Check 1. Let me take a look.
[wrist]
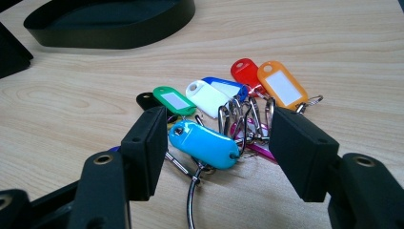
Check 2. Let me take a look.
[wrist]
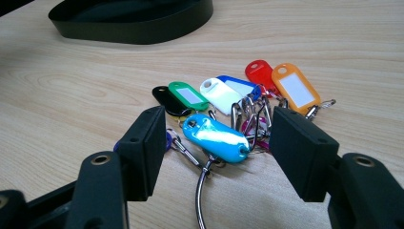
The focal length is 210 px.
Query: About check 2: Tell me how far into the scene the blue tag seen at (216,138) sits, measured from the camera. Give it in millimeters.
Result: approximately 136mm
